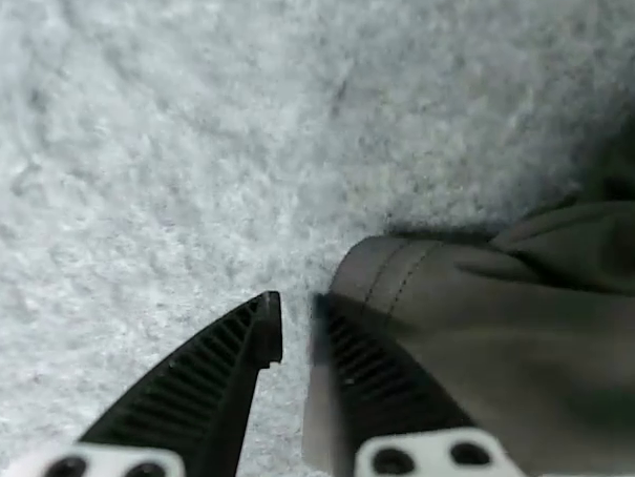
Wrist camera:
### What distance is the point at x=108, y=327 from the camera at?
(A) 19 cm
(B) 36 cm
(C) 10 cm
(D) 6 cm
A

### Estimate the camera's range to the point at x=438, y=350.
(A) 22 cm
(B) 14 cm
B

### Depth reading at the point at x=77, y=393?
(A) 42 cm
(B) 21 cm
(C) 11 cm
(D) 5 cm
B

